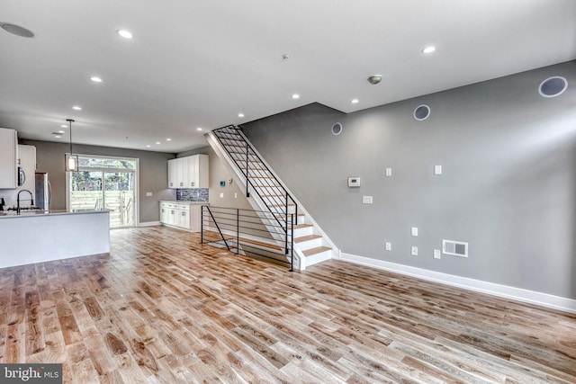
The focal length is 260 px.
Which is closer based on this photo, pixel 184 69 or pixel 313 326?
pixel 313 326

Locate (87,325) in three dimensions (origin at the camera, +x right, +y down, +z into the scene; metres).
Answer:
(-1.96, 1.31, 2.55)

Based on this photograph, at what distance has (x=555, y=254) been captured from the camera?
298 cm

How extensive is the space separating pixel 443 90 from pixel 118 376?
4709 millimetres

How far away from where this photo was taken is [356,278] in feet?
12.9

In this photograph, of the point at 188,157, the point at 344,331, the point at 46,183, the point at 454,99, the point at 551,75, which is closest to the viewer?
the point at 344,331

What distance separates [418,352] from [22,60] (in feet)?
15.8

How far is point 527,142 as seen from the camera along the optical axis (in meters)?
3.12

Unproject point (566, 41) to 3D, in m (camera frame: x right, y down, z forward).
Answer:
(2.66, -1.43, 2.49)

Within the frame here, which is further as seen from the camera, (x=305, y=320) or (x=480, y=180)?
(x=480, y=180)

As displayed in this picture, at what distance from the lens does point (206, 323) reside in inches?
103

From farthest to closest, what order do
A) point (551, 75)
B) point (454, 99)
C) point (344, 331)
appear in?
point (454, 99) > point (551, 75) > point (344, 331)

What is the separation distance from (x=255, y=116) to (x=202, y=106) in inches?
39.8

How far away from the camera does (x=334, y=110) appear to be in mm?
4965

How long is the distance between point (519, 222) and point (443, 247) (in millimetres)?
925

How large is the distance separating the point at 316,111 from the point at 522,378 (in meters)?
4.65

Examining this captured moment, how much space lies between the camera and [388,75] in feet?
10.4

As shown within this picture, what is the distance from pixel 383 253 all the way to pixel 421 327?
6.10ft

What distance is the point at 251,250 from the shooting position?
247 inches

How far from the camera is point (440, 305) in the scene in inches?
120

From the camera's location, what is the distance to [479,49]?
260 centimetres

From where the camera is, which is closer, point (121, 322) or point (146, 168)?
point (121, 322)

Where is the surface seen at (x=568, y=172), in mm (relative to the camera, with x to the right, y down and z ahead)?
(3125, -221, 2906)
